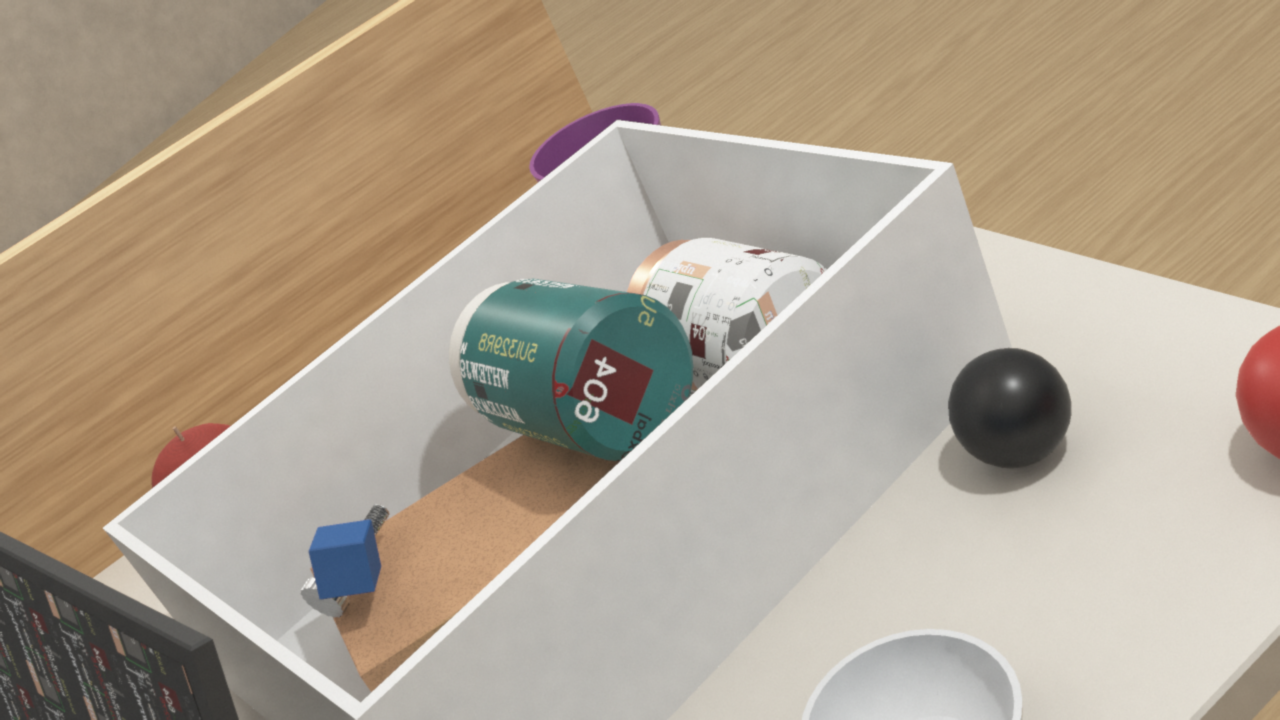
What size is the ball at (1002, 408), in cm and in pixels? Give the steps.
Actual size ≈ 5.5 cm
Opposite edges: (948, 408), (1071, 408)
Size in the image = 1071 - 948 = 123 px
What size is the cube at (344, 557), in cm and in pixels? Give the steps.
Actual size ≈ 3.4 cm
Opposite edges: (339, 524), (350, 594)
Size in the image = √((350 - 339)² + (594 - 524)²) = 71 px
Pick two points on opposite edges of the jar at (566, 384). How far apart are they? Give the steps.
Actual size ≈ 7.8 cm
Opposite edges: (557, 444), (583, 286)
Size in the image = √((583 - 557)² + (444 - 286)²) = 160 px
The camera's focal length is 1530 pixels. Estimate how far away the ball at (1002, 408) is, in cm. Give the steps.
Distance = focal length · actual size / size in the image = 1530 · 5.5 / 123 = 68.4 cm
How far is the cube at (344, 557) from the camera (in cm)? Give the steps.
Distance = focal length · actual size / size in the image = 1530 · 3.4 / 71 = 73.3 cm
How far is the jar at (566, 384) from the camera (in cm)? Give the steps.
Distance = focal length · actual size / size in the image = 1530 · 7.8 / 160 = 74.6 cm
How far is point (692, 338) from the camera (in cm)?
79.9
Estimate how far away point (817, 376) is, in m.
0.706
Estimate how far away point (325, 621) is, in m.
0.843
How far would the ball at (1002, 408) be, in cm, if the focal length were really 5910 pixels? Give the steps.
Distance = focal length · actual size / size in the image = 5910 · 5.5 / 123 = 264.3 cm
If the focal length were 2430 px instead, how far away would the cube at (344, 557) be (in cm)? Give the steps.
Distance = focal length · actual size / size in the image = 2430 · 3.4 / 71 = 116.4 cm
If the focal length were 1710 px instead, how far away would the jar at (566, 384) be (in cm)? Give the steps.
Distance = focal length · actual size / size in the image = 1710 · 7.8 / 160 = 83.4 cm
